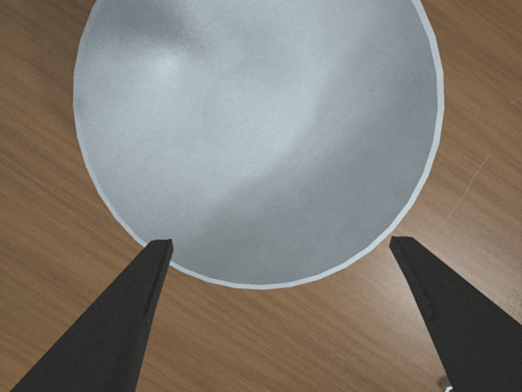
The Euclidean distance from the bowl located at column 259, row 128 to the spot at pixel column 201, row 26 measures 7.2 cm.
The bowl located at column 259, row 128 is at a depth of 22.1 cm.
For the spot at pixel column 187, row 308 versus the spot at pixel column 404, row 104, the deeper object is the spot at pixel column 187, row 308.
In this photo, of the spot at pixel column 201, row 26 and the nut located at column 446, row 386, the more distant one is the nut located at column 446, row 386.
Measured from the camera, the spot at pixel column 326, row 341 is 26.2 cm away.
By my estimate, the spot at pixel column 239, row 352 is 27.3 cm from the camera.
The camera depth at the spot at pixel column 301, row 261 is 20.2 cm.
The distance between the camera and the spot at pixel column 206, row 193 comes out to 22.9 cm.
